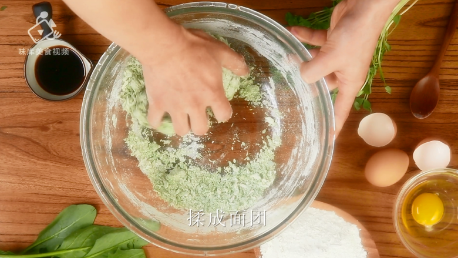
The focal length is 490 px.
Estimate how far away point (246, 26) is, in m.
0.588
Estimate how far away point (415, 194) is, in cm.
65.1
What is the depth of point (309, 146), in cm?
61.3
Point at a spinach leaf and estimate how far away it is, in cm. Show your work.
Location: (63, 228)
Opposite edges: (23, 253), (92, 206)
Span in pixels = sqrt((92 - 23)^2 + (253 - 206)^2) = 83 px
Physical span ≈ 11.0 cm
Distance = focal length * physical span / span in pixels = 490 * 11.0 / 83 = 64.9 cm
